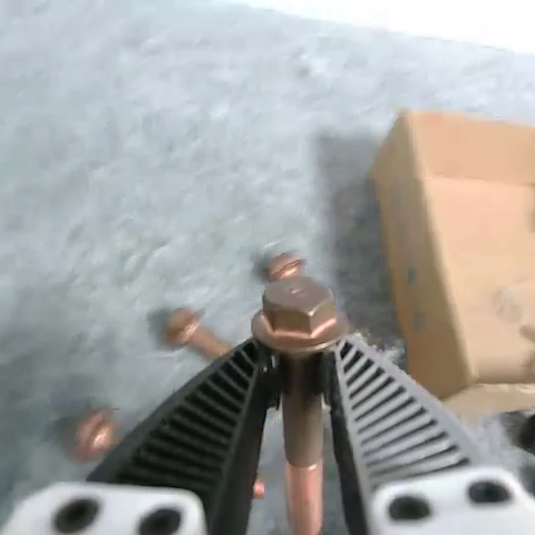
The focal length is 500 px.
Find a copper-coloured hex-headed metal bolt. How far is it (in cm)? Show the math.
Location: (289, 264)
Edges: (268, 269), (306, 261)
Size in pixels = √((306 - 268)² + (269 - 261)²) = 39 px
Actual size ≈ 2.0 cm
Distance = focal length × actual size / size in pixels = 500 × 2.0 / 39 = 25.6 cm
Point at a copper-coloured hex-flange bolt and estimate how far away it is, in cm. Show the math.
Location: (185, 329)
Edges: (167, 322), (230, 343)
Size in pixels = √((230 - 167)² + (343 - 322)²) = 66 px
Actual size ≈ 2.9 cm
Distance = focal length × actual size / size in pixels = 500 × 2.9 / 66 = 22.0 cm
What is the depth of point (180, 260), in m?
0.260
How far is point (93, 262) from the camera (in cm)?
24.7
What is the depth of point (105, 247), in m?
0.254
